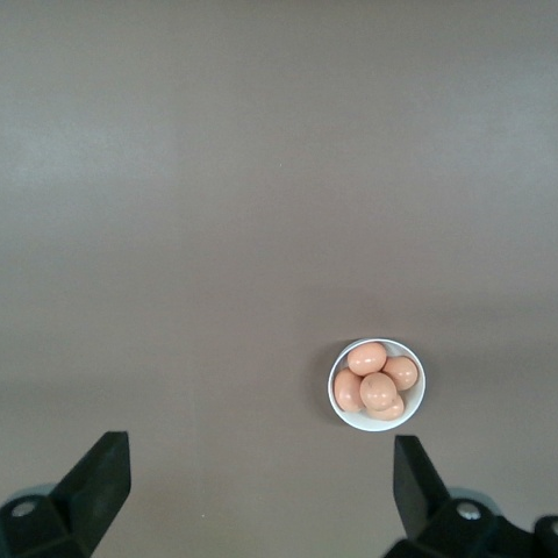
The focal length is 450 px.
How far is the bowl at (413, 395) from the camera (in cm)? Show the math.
True size ~ 11.7 cm
Edge pixels: (328, 385), (424, 385)
Size in pixels = 424 - 328 = 96 px
Depth = focal length * true size / size in pixels = 450 * 11.7 / 96 = 54.8 cm
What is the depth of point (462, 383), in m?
0.59
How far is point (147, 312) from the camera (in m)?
0.57
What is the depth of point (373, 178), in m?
0.55
